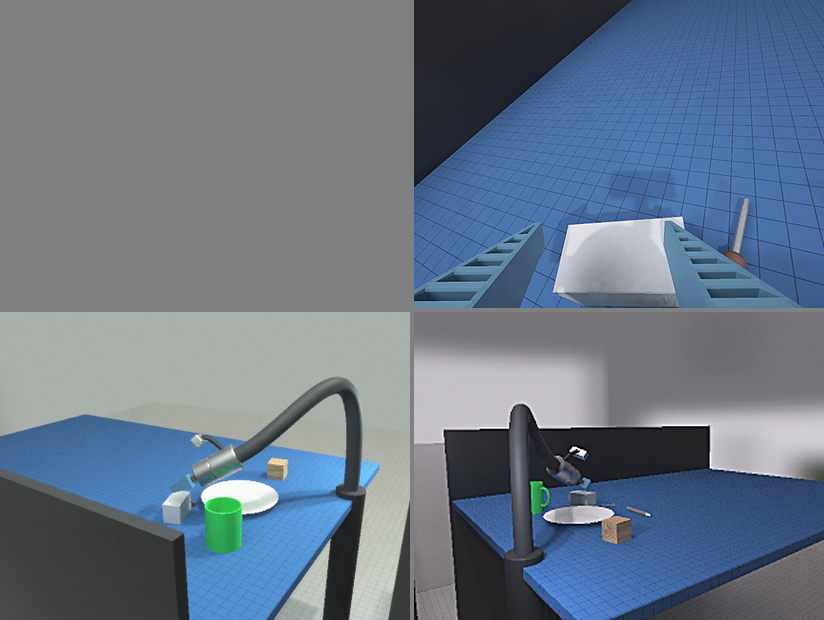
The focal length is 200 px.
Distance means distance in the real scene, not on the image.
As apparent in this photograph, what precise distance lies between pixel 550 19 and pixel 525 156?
529 mm

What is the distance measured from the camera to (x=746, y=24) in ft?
1.669

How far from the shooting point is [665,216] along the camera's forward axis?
8.55 inches

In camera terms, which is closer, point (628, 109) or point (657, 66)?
point (628, 109)

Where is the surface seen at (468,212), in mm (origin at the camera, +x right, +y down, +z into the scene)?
(-228, 89, 301)

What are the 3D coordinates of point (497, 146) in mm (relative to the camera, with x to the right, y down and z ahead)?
(-253, -17, 415)

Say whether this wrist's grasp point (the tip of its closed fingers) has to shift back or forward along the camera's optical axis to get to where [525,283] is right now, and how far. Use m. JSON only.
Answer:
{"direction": "back", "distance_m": 0.025}

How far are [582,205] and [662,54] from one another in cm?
44.8

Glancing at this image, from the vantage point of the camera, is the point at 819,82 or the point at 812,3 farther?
the point at 812,3

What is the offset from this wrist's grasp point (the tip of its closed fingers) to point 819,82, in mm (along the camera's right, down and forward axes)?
(308, -156, 170)

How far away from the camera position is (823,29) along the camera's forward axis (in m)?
0.396

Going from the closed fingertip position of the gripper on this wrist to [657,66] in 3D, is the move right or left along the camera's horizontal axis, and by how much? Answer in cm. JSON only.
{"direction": "right", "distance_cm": 10.1}

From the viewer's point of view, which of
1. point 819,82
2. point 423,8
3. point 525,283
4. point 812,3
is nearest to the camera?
point 525,283

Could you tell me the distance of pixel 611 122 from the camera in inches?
14.40

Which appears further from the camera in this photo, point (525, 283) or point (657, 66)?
point (657, 66)

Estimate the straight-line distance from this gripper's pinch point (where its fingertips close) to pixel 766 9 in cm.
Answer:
73.8

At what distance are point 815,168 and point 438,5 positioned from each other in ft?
2.208

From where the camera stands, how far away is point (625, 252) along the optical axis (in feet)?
0.481

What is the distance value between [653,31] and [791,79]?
18.79 inches

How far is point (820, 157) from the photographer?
21.7 cm

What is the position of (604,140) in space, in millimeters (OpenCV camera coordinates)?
(-25, -23, 336)

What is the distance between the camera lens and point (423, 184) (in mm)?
387

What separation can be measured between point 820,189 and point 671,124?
187 millimetres

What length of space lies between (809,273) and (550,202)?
0.886 ft

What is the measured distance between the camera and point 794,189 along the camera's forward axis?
0.201 m

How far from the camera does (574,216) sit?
0.814 feet

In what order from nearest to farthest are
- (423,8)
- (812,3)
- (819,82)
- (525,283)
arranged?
1. (525,283)
2. (819,82)
3. (423,8)
4. (812,3)
